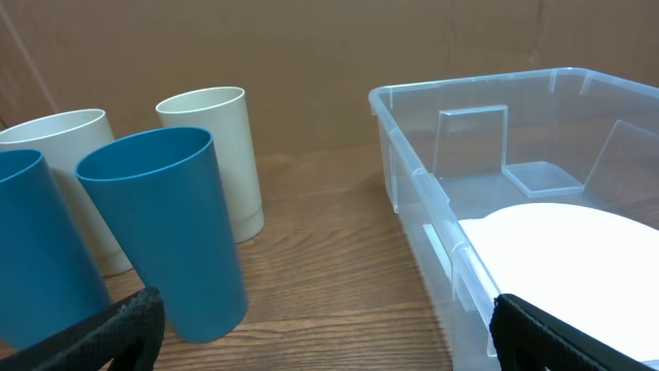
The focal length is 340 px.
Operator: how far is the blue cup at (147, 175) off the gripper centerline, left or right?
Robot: left 10.9 cm
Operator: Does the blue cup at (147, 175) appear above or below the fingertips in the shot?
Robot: above
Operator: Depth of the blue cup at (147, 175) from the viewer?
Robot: 19.9 cm
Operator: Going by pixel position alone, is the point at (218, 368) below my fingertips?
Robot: yes
